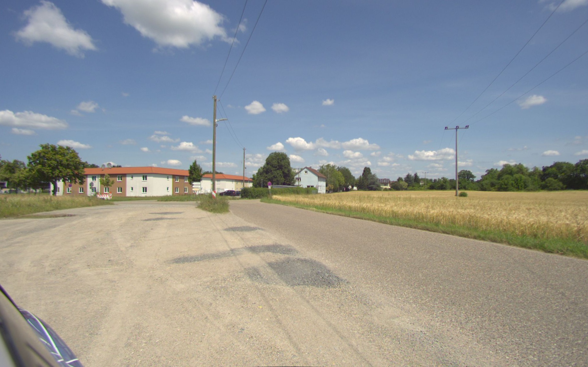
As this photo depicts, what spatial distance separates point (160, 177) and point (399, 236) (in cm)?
7467

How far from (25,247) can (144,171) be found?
72253 mm

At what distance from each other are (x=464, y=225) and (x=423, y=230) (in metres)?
1.82

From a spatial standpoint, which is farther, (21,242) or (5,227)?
(5,227)

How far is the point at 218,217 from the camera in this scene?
16.3 m

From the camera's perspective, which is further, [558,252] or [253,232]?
[253,232]

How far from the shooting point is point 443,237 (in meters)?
8.19

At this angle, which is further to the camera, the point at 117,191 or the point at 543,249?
the point at 117,191

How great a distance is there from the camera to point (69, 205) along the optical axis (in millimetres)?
30960

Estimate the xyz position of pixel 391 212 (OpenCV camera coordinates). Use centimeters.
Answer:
(468, 135, 1399)

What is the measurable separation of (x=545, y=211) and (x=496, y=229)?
7.29 feet

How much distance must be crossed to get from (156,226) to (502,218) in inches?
494

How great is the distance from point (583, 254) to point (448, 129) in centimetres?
5606

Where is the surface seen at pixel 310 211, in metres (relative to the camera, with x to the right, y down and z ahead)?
(1.31, 1.79, 19.30)

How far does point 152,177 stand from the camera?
71817 mm

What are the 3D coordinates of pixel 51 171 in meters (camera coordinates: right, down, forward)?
(-40.19, -1.78, 51.68)

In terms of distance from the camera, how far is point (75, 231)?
11.8 metres

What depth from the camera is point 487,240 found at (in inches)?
301

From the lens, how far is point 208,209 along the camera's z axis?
66.7 feet

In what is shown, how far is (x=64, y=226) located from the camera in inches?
531

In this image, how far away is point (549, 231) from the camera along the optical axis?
808 centimetres

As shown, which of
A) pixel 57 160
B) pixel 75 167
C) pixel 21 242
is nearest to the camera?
pixel 21 242

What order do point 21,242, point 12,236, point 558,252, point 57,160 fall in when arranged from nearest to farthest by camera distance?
point 558,252
point 21,242
point 12,236
point 57,160
